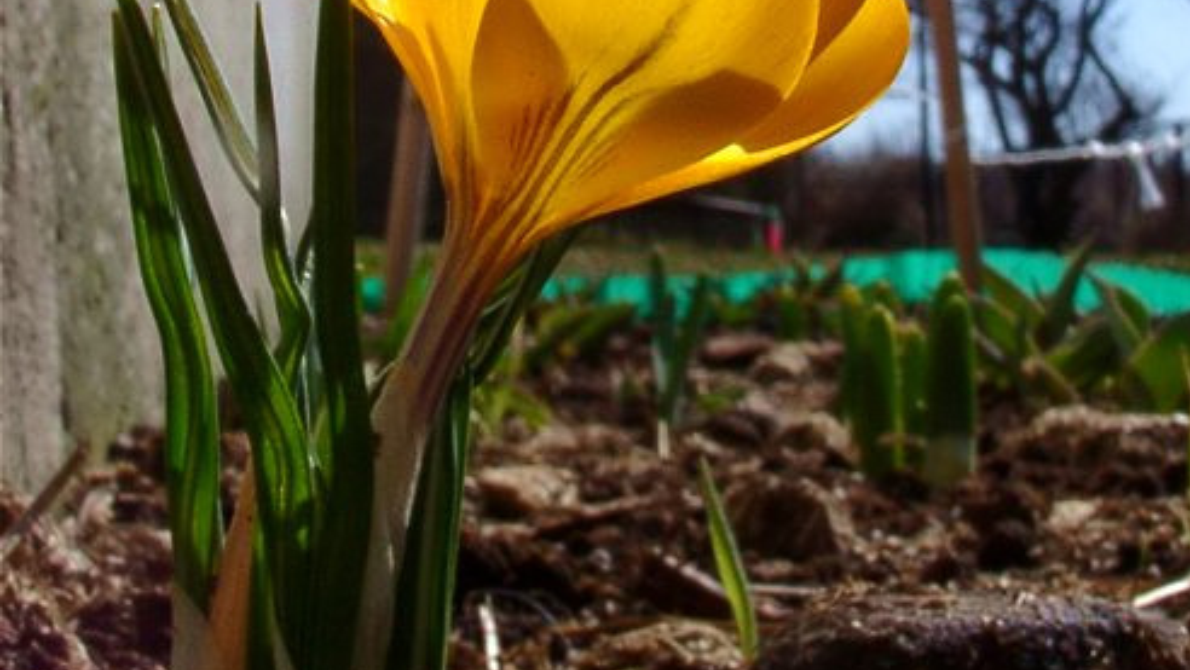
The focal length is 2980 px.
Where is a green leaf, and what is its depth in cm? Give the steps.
Pixel: (177, 351)
Endpoints: (114, 18), (206, 608)
Size in pixels = sqrt((206 - 114)^2 + (608 - 18)^2) = 597 px
True size: about 5.1 cm
Depth = focal length * true size / size in pixels = 2980 * 5.1 / 597 = 25.5 cm
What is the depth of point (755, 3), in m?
0.24
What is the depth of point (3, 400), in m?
0.34
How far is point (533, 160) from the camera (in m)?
0.25
